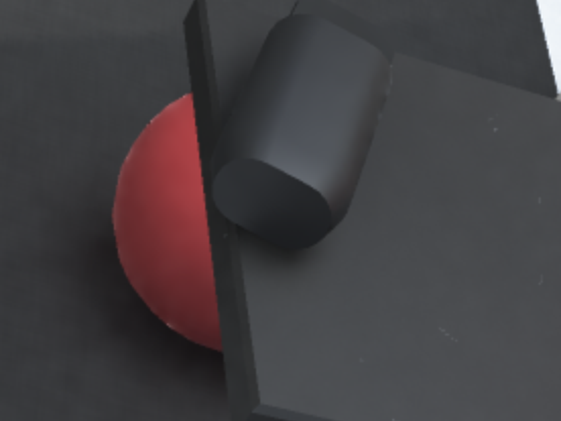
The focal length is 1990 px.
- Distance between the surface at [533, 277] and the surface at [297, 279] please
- 46 mm
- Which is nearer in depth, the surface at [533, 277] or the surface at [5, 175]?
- The surface at [533, 277]
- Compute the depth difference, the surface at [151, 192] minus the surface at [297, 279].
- 196 mm
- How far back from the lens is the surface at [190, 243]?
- 482 mm
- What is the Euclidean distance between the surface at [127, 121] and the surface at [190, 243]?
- 102 mm
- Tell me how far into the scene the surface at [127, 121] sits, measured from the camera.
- 575 mm
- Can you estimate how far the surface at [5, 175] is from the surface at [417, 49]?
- 188 mm
